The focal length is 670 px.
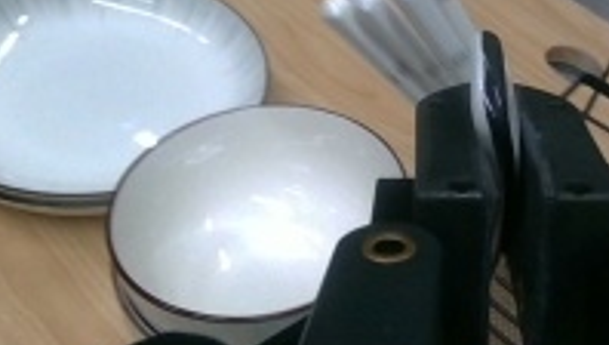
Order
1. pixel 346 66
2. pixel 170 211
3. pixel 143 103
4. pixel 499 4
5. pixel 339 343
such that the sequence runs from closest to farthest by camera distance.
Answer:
pixel 339 343, pixel 170 211, pixel 143 103, pixel 346 66, pixel 499 4

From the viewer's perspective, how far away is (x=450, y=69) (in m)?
0.180

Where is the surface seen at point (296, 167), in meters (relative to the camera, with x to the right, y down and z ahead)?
(-0.002, -0.003, 0.305)

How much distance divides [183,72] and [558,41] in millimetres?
301

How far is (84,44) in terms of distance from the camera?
1.415ft

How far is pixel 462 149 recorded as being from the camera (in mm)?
86

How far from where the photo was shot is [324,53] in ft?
1.560

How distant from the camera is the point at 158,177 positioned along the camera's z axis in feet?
0.954

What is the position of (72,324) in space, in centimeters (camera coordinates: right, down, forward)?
(-10.1, 6.7, 32.8)

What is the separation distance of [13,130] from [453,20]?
288 millimetres

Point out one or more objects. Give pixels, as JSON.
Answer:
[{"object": "smooth white spoon", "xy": [487, 106]}]

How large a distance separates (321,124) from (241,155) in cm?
3.8

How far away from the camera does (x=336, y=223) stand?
11.71 inches

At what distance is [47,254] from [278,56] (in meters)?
0.195

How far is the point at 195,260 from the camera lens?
0.297 metres

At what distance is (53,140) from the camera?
38.7 centimetres

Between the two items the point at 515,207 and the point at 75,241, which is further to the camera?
the point at 75,241

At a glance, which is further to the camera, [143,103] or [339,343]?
[143,103]
